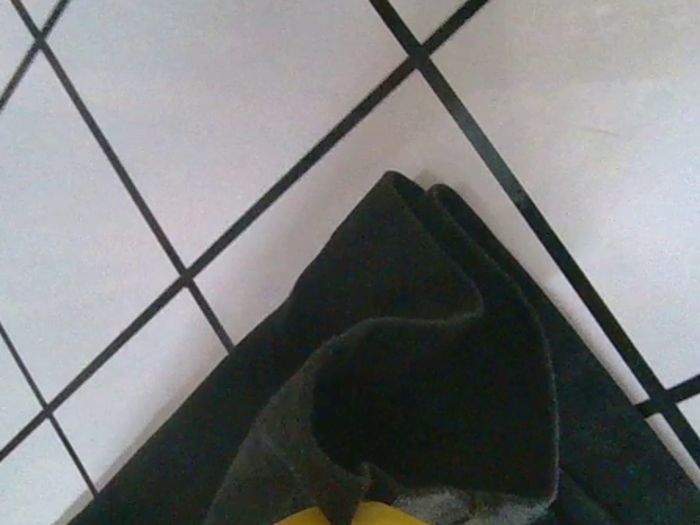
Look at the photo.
1. Estimate how far from the lens the tabletop at <223, 85> is.
Around 0.185 m.
2. Give me the depth of point <228, 318>.
Around 0.196 m.
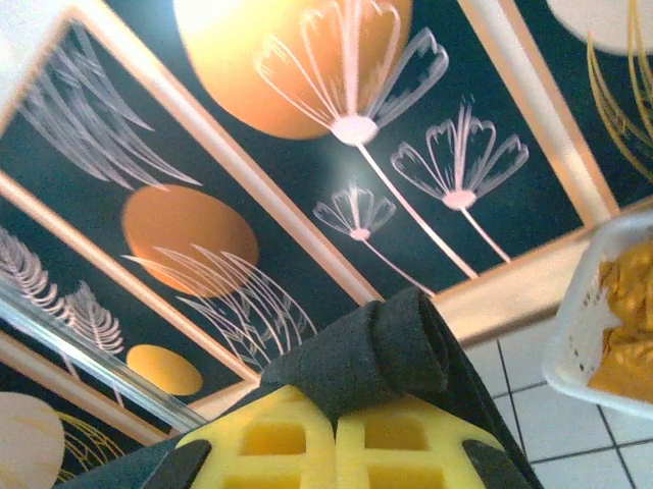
3. Estimate how far from the lens point <612, 182> is.
Around 0.499 m.
4. Give me the depth of point <334, 37>.
Around 0.447 m.
